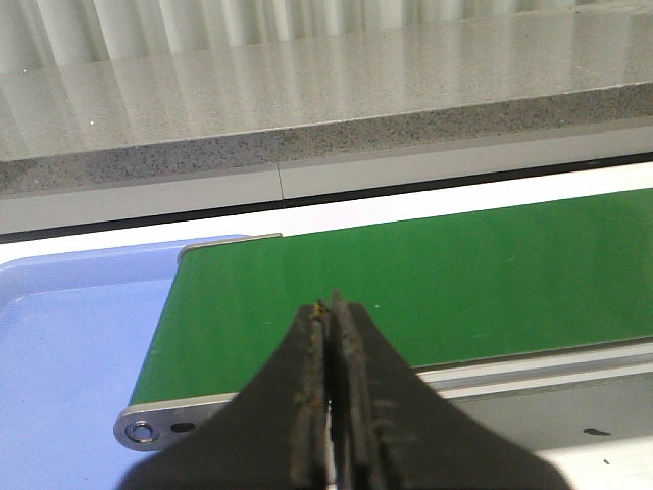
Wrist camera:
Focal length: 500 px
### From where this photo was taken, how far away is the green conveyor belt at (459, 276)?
31.0 cm

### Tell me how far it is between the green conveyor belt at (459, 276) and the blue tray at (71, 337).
30.7 cm

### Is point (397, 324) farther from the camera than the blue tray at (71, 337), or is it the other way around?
the blue tray at (71, 337)

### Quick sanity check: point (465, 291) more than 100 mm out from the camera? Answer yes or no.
yes

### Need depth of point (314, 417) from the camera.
7.5 cm

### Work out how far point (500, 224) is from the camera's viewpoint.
35.7 cm

